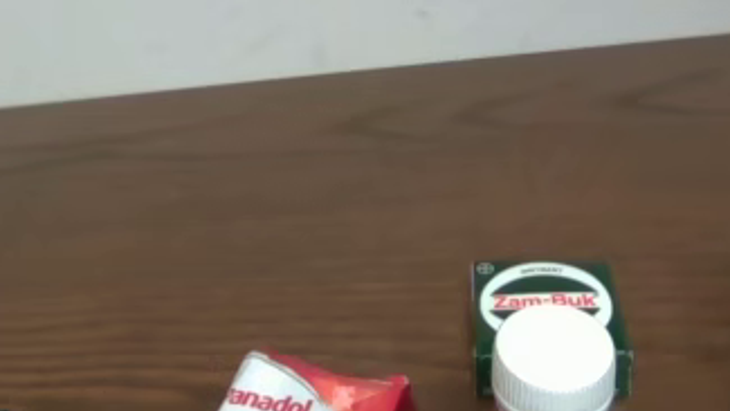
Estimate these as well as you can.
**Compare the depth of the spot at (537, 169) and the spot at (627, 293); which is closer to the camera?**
spot at (627, 293)

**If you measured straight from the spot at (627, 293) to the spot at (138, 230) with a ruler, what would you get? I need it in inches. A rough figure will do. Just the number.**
11

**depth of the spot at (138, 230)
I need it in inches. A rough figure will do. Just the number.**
18

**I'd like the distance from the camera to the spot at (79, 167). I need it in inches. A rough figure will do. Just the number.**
21

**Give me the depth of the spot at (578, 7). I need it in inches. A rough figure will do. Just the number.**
23

